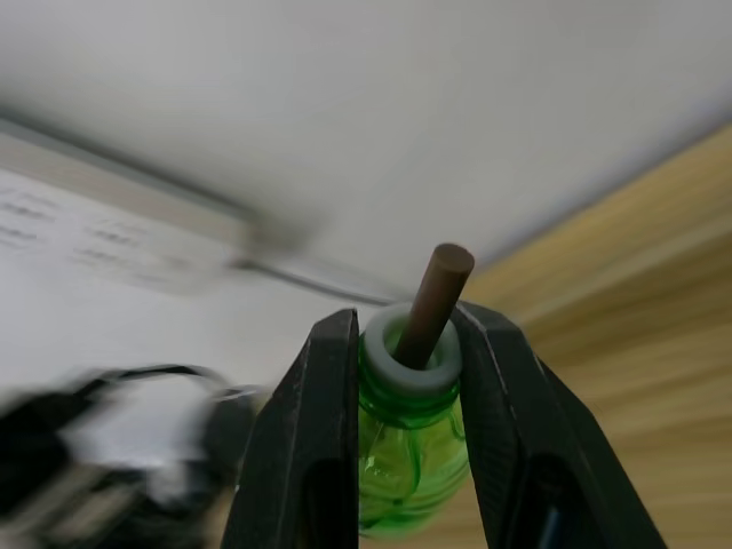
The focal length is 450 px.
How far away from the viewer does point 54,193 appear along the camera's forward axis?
0.696 ft

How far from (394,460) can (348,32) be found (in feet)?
0.592

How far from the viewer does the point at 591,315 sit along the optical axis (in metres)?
0.278

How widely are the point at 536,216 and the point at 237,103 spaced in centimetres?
20.9

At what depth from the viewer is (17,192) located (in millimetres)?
210

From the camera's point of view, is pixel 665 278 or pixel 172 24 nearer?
pixel 172 24

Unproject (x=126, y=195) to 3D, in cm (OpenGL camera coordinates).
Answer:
(-12.1, 3.8, -21.8)

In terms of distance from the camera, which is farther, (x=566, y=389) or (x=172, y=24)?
(x=172, y=24)

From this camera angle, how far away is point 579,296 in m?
0.289

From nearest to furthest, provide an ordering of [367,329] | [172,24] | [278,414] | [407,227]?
[278,414] < [367,329] < [172,24] < [407,227]

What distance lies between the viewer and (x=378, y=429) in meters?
0.087

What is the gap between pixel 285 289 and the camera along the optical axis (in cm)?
35.6

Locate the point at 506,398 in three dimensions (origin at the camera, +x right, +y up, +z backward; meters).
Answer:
(0.020, -0.019, -0.066)

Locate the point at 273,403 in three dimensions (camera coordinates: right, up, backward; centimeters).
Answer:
(-1.5, -2.1, -6.9)

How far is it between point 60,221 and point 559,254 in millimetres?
304

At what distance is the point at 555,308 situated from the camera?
0.301 m

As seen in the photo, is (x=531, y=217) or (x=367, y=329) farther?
(x=531, y=217)

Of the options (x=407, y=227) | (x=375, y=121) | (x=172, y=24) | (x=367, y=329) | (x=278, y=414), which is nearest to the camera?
(x=278, y=414)

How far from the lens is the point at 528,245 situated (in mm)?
333

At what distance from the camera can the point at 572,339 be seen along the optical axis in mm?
285

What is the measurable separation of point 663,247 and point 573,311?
6.6 centimetres

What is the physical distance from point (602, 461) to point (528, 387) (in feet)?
0.044

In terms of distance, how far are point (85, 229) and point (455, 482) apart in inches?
8.86
